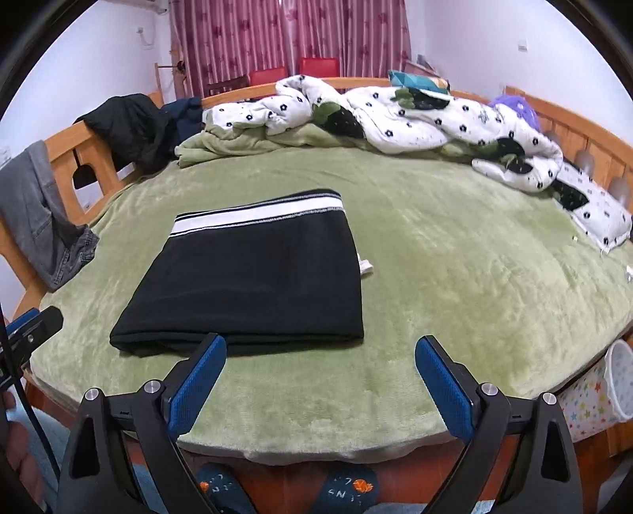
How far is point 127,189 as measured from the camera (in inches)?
28.71

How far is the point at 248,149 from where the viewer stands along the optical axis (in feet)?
2.544

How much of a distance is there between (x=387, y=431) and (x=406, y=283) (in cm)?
19.6

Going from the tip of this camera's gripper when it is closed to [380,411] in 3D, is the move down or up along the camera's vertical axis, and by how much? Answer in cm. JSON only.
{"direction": "down", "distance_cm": 10.4}

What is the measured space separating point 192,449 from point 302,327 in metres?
0.205

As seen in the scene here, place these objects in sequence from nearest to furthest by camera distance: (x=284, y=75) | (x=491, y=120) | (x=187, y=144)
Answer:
(x=491, y=120) → (x=187, y=144) → (x=284, y=75)

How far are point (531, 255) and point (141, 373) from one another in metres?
0.663

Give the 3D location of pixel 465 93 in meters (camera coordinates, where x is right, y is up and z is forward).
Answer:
(0.764, 0.937, 0.872)

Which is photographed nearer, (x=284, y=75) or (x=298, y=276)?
(x=298, y=276)

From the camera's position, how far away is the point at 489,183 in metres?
0.570

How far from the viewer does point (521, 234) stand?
385 millimetres

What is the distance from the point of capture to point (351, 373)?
23.9cm

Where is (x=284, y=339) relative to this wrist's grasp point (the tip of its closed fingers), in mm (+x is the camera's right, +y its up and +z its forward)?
(-40, -37, 121)

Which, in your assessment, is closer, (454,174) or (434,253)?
(434,253)

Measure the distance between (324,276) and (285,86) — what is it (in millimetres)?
796

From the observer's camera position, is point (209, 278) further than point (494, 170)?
No

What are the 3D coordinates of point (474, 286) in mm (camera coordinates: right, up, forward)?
(223, -23, 304)

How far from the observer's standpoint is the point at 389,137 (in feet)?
2.166

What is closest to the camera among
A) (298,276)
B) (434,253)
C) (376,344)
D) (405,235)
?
(376,344)

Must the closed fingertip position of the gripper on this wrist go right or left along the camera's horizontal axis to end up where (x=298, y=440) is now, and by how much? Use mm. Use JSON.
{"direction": "left", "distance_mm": 23}

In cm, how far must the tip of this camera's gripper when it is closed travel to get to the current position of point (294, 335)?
12.8

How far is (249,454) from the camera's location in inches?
7.41

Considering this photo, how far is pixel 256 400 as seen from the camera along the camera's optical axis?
221mm

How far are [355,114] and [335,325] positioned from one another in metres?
0.747

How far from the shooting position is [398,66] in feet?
5.638

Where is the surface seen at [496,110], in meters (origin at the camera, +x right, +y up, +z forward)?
(0.622, 0.568, 0.556)

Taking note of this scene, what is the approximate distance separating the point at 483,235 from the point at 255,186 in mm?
528
